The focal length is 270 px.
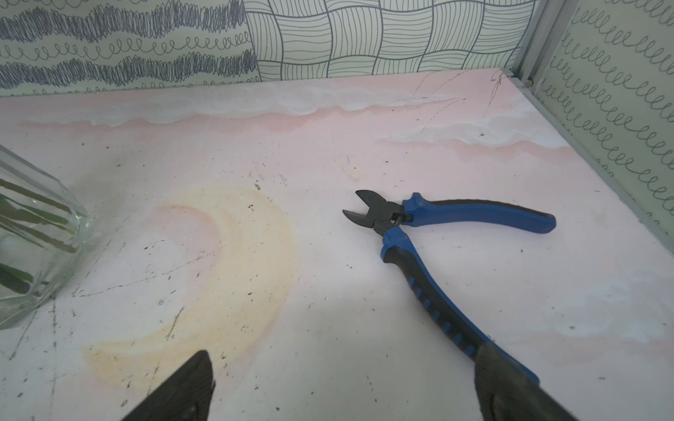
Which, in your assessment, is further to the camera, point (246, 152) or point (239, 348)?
point (246, 152)

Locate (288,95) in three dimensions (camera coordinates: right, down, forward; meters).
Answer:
(-0.061, -0.138, 0.346)

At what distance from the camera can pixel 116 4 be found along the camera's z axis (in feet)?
1.078

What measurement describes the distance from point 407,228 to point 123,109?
1.207 feet

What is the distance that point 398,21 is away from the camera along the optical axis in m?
0.358

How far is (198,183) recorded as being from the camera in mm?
252

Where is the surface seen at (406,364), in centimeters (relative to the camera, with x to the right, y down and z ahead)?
(4.0, 8.3, 15.5)

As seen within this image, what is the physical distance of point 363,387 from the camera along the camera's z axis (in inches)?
5.88

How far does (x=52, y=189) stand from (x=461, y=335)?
0.285 m

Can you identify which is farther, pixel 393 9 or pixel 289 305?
pixel 393 9

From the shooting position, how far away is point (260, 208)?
0.759 ft

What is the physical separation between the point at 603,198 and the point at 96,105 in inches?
21.85

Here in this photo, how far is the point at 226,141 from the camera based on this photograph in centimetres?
29.0

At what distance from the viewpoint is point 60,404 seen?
0.150 metres

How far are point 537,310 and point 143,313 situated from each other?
0.255 meters

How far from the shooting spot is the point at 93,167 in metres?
0.272

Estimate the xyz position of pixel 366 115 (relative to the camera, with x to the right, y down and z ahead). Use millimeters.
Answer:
(34, -103, 314)

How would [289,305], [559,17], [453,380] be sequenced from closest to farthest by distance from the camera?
[453,380] < [289,305] < [559,17]

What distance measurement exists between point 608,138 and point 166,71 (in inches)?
22.58

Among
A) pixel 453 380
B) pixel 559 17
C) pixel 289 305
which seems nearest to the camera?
pixel 453 380

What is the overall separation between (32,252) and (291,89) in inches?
11.14

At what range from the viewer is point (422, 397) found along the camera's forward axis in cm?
14.6

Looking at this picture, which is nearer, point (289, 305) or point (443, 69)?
point (289, 305)
